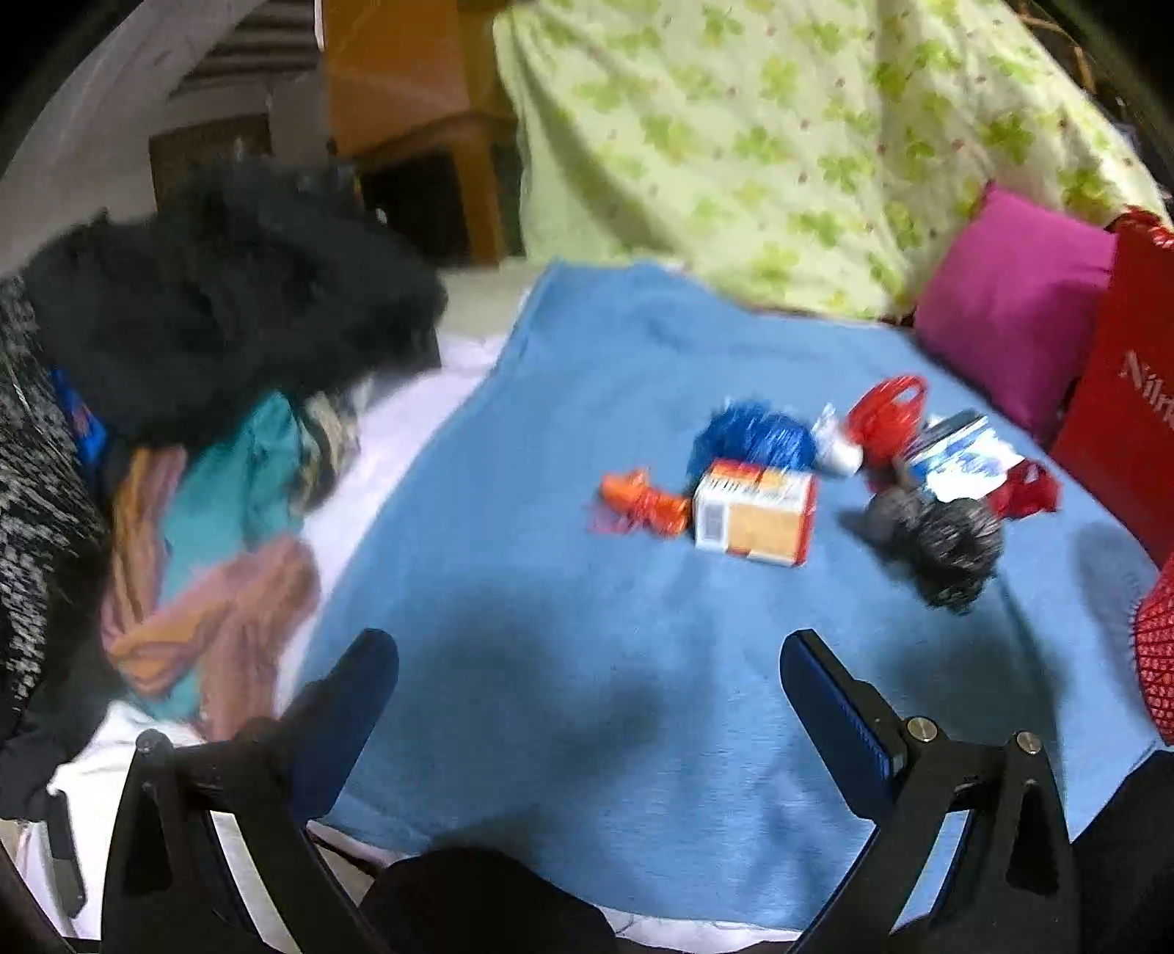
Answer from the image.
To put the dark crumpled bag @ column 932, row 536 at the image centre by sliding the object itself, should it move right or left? Left.
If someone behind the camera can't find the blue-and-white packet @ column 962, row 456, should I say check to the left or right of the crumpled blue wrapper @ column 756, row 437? Right.
